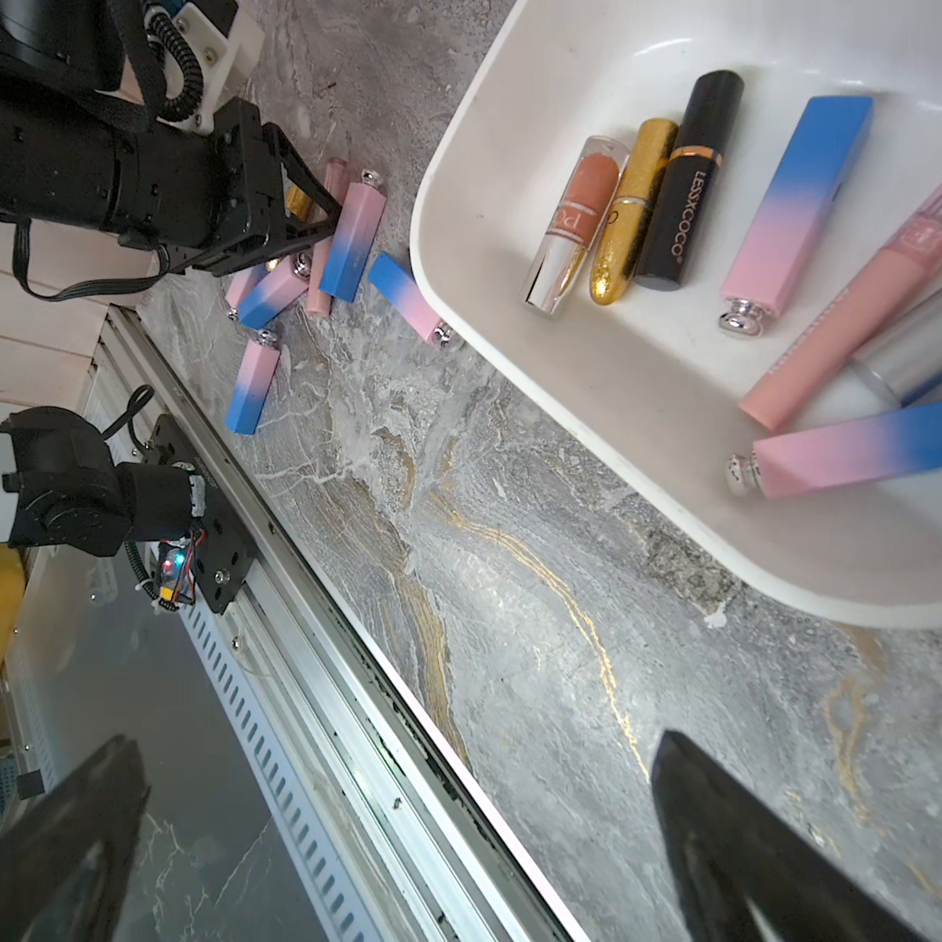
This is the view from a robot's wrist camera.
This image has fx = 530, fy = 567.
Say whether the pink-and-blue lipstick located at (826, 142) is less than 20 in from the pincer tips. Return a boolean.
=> True
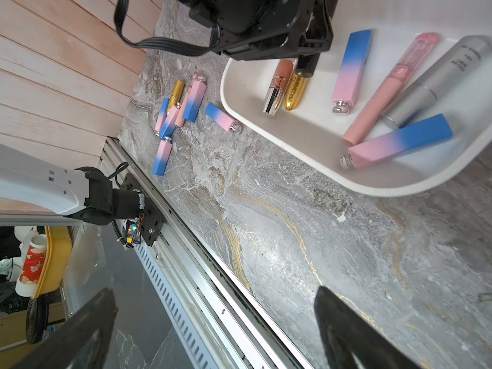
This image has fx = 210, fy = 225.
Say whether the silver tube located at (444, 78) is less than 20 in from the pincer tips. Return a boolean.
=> True
